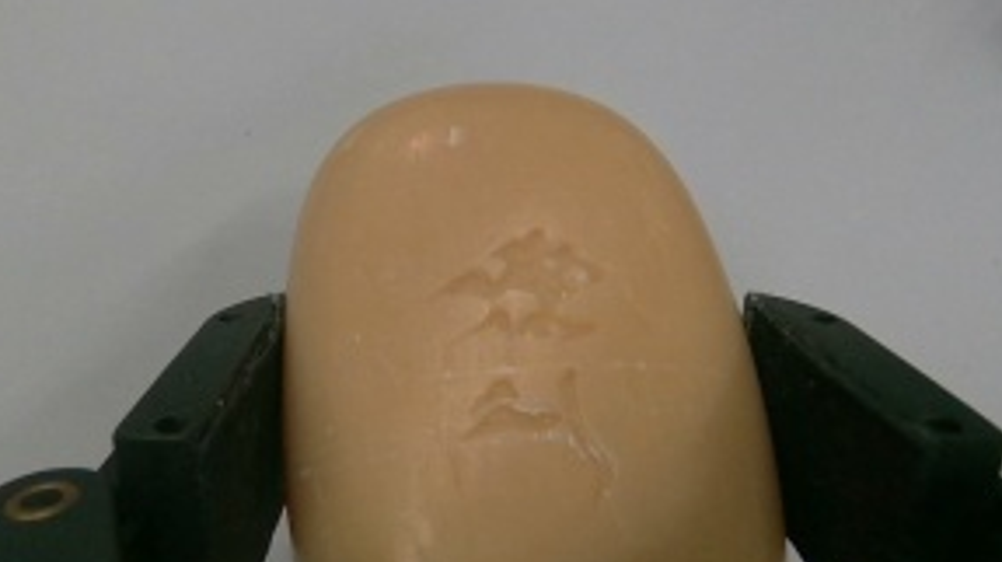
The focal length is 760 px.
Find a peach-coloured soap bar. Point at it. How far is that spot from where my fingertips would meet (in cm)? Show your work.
Where the fingertips would meet: at (501, 354), depth ≈ 11.4 cm
Peach-coloured soap bar: at (535, 504), depth ≈ 7.4 cm
Ahead = object depth - fingertip depth = 7.4 - 11.4 = -4.0 cm
Right of the fingertips ≈ 0.0 cm
Down from the fingertips ≈ 1.2 cm
Distance = √(ahead² + right² + down²) = √((-4.0)² + 0.0² + 1.2²) = 4.2 cm
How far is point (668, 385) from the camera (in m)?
0.081
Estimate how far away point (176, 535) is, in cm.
6.8
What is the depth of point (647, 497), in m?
0.075
